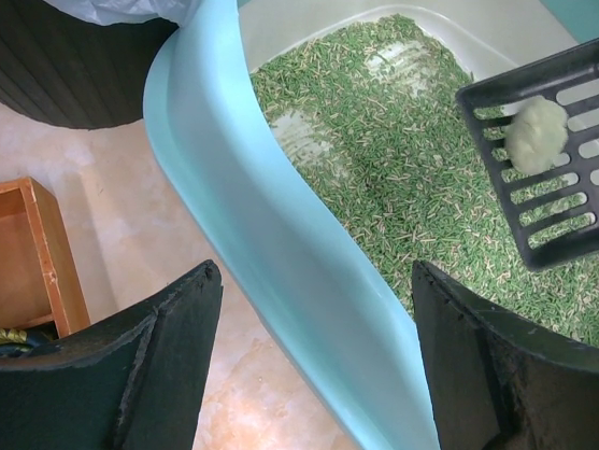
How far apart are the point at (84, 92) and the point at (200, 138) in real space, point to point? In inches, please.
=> 4.6 inches
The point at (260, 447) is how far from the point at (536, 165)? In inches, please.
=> 10.0 inches
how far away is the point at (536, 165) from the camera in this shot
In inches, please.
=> 7.8 inches
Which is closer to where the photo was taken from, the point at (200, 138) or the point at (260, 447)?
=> the point at (200, 138)
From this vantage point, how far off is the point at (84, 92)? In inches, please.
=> 10.5 inches
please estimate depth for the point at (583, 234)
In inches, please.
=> 8.0 inches
